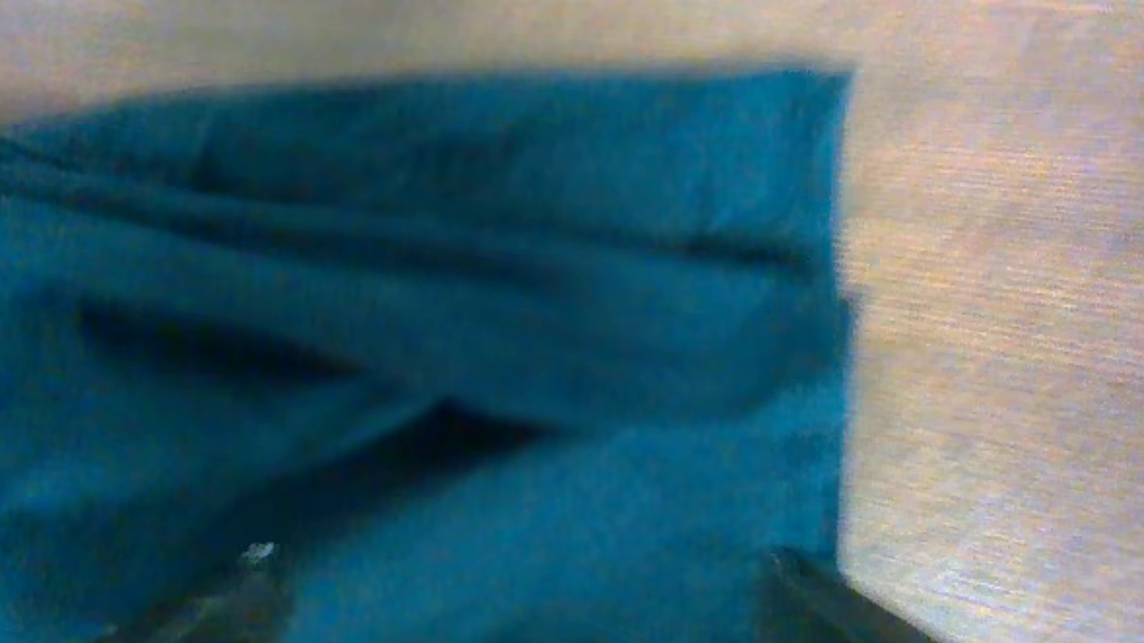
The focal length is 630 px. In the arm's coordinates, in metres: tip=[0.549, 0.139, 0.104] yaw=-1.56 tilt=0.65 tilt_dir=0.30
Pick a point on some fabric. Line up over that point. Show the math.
Fabric: pixel (412, 327)
Spot straight below the gripper: (584, 524)
Error right in the image ~ -0.053 m
Error up in the image ~ 0.060 m
Image right, in the arm's axes = (cos(yaw), sin(yaw)) = (cos(-1.56), sin(-1.56)) = (0.011, -1.000)
Image up, in the arm's axes = (-sin(yaw), cos(yaw)) = (1.000, 0.011)
Move = error right * image right + error up * image up = -0.053 * (0.011, -1.000) + 0.060 * (1.000, 0.011) = (0.059, 0.054) m
Target = tip + move = (0.549, 0.139) + (0.059, 0.054) = (0.608, 0.193) m
Length of the move = sqrt(0.059**2 + 0.054**2) = 0.080 m
Already lined up (within 0.02 m)? 0.080 >= 0.02, so no
